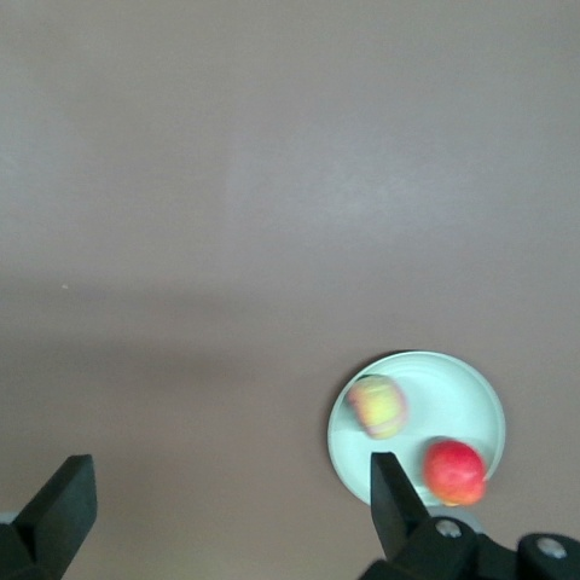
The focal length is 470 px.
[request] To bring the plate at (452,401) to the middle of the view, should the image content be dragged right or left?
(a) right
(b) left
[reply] b
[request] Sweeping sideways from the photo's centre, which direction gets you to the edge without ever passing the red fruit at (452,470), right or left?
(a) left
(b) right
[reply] a
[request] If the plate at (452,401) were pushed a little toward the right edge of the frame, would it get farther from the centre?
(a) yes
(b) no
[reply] a
